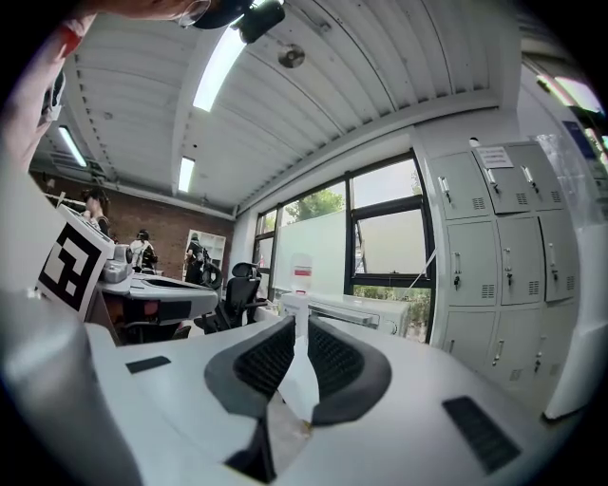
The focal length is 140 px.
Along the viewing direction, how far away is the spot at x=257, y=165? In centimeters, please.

The spot at x=257, y=165 sits about 232.0 centimeters away.

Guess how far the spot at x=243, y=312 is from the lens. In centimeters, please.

136.0 centimeters or so.

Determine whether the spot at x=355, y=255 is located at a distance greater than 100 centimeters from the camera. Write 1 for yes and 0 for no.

1

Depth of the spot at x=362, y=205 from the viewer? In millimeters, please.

Roughly 1789 millimeters from the viewpoint.

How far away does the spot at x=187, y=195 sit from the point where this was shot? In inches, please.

Its depth is about 123.5 inches.

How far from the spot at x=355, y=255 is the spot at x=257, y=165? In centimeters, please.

About 222.5 centimeters, straight-line.

